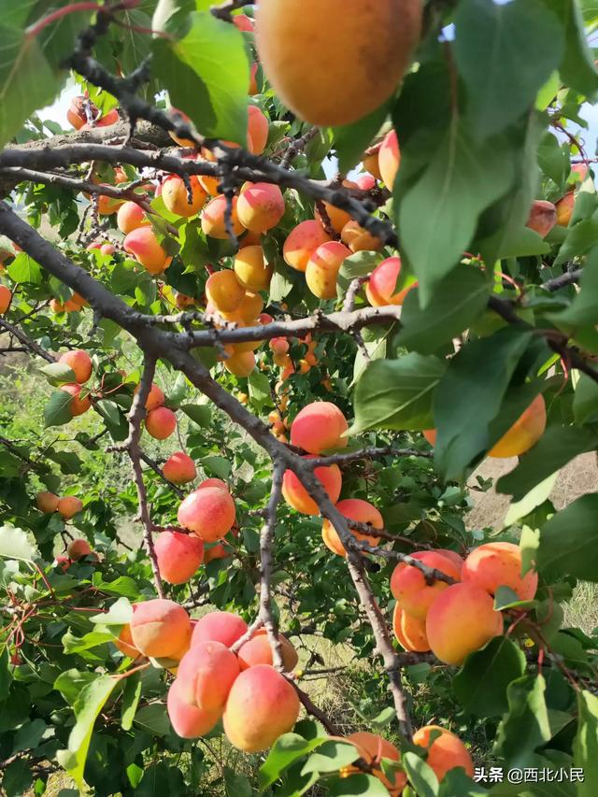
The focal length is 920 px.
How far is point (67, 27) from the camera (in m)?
0.396
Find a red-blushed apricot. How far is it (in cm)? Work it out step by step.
Position in the image: (260, 709)
Endpoints: (242, 749), (275, 670)
Span in pixels = √((275 − 242)² + (749 − 670)²) = 86 px
Actual span ≈ 4.8 cm
Distance from the camera = focal length × actual span / span in pixels = 920 × 4.8 / 86 = 51.3 cm
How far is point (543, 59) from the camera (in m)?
0.336
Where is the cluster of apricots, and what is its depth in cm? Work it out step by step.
Position in the image: (216, 674)
Endpoints: (134, 614), (291, 728)
Span in pixels = √((291 − 134)² + (728 − 614)²) = 194 px
Actual span ≈ 11.3 cm
Distance from the camera = focal length × actual span / span in pixels = 920 × 11.3 / 194 = 53.6 cm
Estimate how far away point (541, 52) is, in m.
0.336
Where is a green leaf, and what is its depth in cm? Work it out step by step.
Position in the image: (84, 726)
Endpoints: (69, 775), (101, 676)
Span in pixels = √((101 − 69)² + (775 − 676)²) = 104 px
Actual span ≈ 6.4 cm
Distance from the camera = focal length × actual span / span in pixels = 920 × 6.4 / 104 = 56.6 cm
